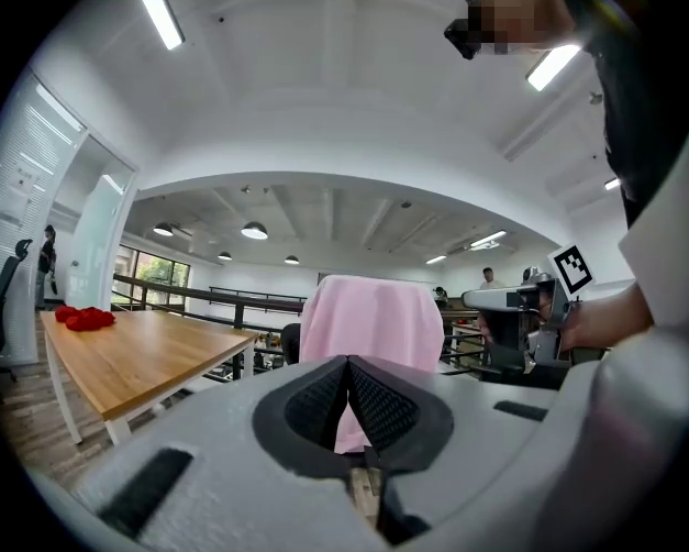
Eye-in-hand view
### how far past the pink garment @ (371, 323) is the point at (280, 155), depth-wise
Round it. Answer in a sentence.
The camera's distance to the point at (280, 155) is greater than its distance to the pink garment @ (371, 323) by 1.1m.

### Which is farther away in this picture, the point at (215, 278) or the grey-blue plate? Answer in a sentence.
This image doesn't seem to have a grey-blue plate in it.

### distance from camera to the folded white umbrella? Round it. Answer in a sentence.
This image doesn't seem to have a folded white umbrella in it.

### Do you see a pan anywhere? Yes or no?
no

### From where this photo was taken, how far away is the point at (474, 159)? Round it. Answer in a sentence.
Along the camera's viewing axis, the point at (474, 159) is 1.7m out.

